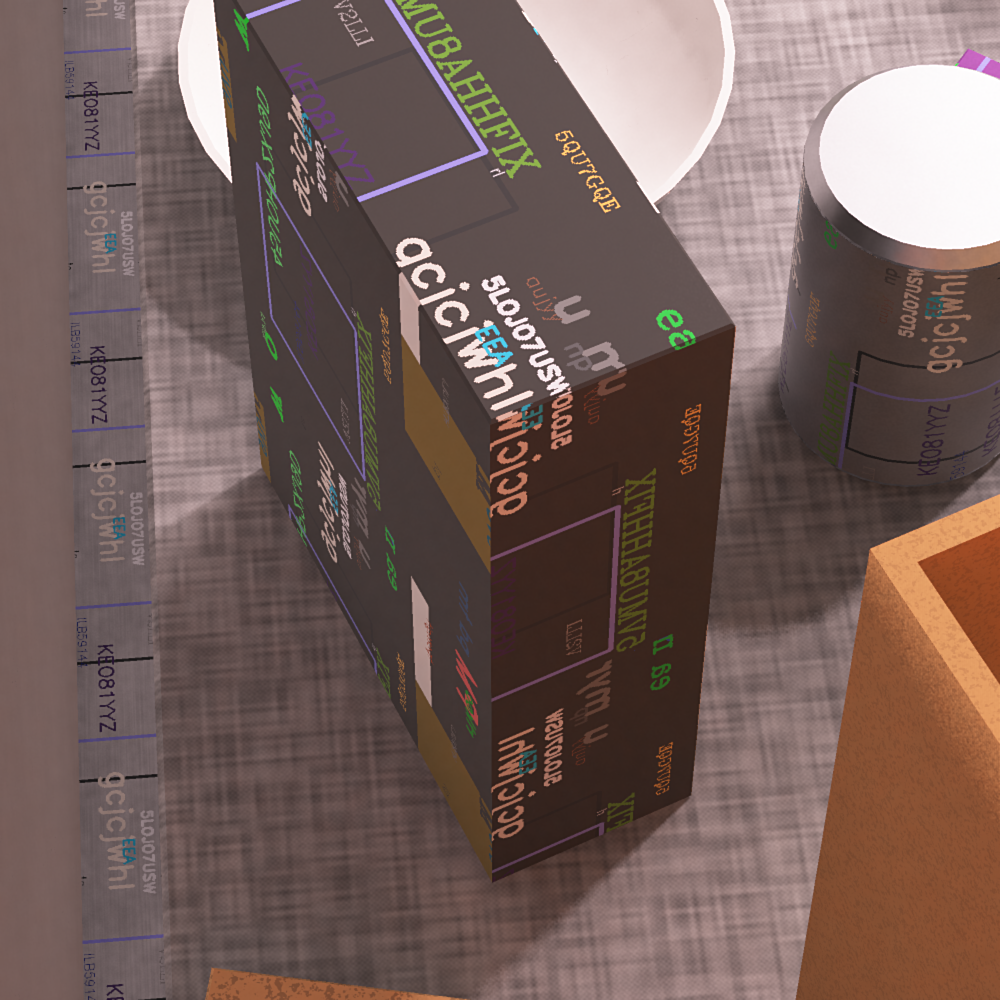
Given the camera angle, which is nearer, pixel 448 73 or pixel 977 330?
pixel 448 73

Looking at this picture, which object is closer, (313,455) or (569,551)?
(569,551)

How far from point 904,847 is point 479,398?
0.141m

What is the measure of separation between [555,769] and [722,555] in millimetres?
121

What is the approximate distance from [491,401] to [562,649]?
10.9 cm

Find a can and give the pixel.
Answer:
(898, 279)

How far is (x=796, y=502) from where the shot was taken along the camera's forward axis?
3.194 feet

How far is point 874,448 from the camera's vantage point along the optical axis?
0.959m

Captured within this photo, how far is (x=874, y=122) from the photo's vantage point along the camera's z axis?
0.912 meters

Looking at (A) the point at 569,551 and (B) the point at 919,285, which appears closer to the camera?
(A) the point at 569,551

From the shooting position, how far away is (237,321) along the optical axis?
3.319 feet

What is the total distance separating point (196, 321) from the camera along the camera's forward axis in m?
1.012

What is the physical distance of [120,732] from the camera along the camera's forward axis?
202.4 cm

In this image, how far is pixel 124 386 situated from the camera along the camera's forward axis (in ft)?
7.132

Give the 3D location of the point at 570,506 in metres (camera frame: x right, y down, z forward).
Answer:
(0.016, 0.002, 0.768)

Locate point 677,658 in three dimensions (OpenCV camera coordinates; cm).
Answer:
(4.6, 4.1, 85.0)

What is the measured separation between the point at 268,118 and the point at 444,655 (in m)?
0.146

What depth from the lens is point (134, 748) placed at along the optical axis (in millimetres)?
2018
